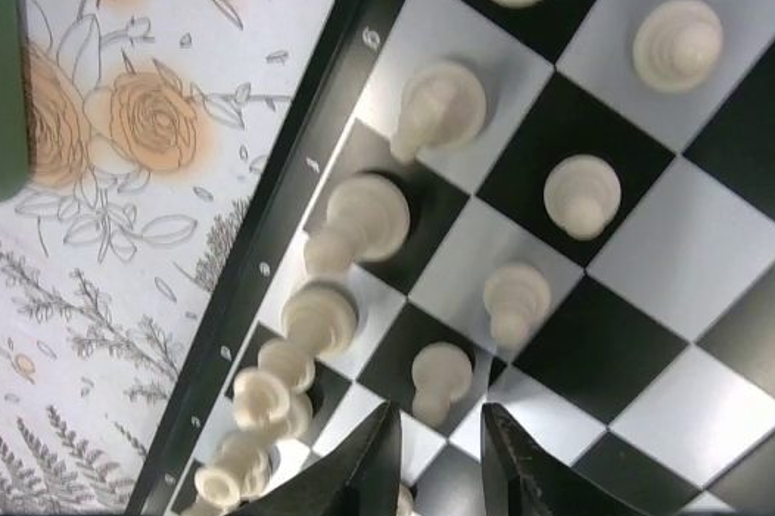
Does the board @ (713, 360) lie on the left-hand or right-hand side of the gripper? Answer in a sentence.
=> To reach the board, the hand has to go right.
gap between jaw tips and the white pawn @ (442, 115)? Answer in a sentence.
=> The straight-line distance between the gripper tips and the white pawn @ (442, 115) is 7.8 cm.
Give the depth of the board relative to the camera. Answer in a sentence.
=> The scene depth at the board is 13.9 cm.
